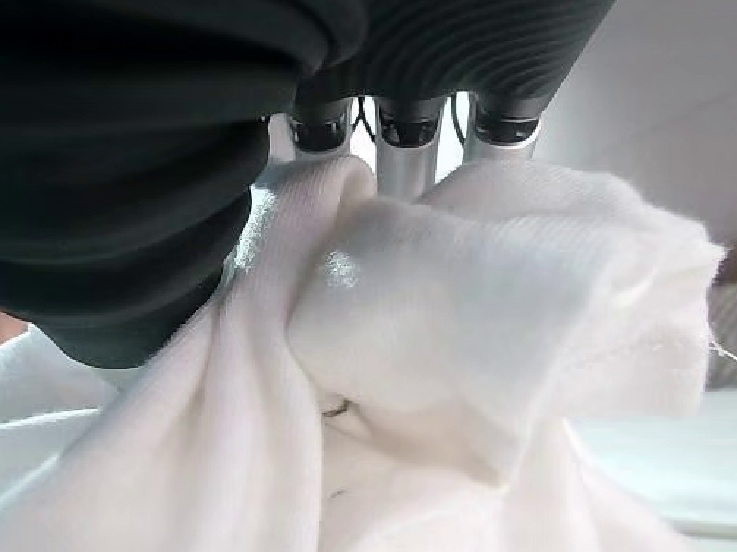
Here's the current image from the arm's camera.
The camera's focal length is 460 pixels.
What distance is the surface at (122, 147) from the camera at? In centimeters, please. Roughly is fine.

Close to 6 centimeters.

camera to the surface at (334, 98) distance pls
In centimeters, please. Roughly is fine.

About 9 centimeters.

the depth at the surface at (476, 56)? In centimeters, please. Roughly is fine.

I'd say 8 centimeters.

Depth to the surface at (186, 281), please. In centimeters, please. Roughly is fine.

Maybe 7 centimeters.

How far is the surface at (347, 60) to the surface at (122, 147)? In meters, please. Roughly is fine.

It comes to 0.04 meters.

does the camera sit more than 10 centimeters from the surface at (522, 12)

No.

